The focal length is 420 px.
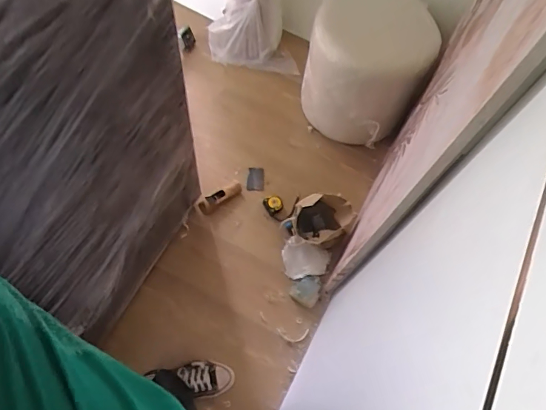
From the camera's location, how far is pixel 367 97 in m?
1.407

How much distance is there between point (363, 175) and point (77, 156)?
1.250 metres

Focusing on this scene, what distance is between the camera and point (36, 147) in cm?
66.3

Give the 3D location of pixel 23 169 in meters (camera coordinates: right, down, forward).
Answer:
(-0.393, -0.056, 0.663)

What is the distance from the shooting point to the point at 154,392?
1.049 feet

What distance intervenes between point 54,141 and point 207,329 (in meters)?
0.938

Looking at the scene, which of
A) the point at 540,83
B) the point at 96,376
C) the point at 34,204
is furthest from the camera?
the point at 34,204

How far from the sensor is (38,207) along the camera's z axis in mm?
743

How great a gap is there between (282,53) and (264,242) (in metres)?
0.819

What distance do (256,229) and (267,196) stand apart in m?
0.145

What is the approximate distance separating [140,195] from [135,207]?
0.038 m

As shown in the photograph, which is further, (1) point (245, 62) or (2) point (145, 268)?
(1) point (245, 62)

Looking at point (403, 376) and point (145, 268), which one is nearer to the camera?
point (403, 376)

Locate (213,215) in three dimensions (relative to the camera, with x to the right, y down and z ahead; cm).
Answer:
(-22.3, 4.0, 157.6)

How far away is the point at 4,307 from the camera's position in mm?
227

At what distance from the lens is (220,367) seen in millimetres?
1324

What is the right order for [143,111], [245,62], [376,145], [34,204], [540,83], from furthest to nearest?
1. [245,62]
2. [376,145]
3. [143,111]
4. [34,204]
5. [540,83]

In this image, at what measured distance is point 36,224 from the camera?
75.4 centimetres

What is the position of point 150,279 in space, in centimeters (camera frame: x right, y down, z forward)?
(-42.7, 25.9, 146.3)

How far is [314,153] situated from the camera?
5.897ft

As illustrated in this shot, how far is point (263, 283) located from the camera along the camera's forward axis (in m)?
1.491

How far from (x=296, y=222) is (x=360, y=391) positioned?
62.8cm

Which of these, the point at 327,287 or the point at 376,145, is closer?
the point at 327,287
